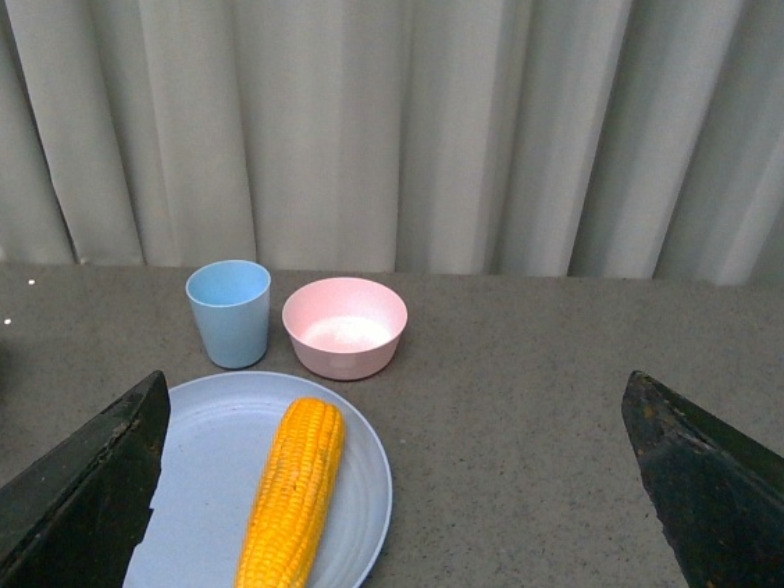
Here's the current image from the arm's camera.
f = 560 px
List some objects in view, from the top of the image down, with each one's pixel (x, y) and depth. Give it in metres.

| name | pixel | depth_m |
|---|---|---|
| light blue cup | [230, 299] | 0.554 |
| pink bowl | [344, 328] | 0.583 |
| light blue plate | [221, 428] | 0.466 |
| yellow corn cob | [289, 509] | 0.351 |

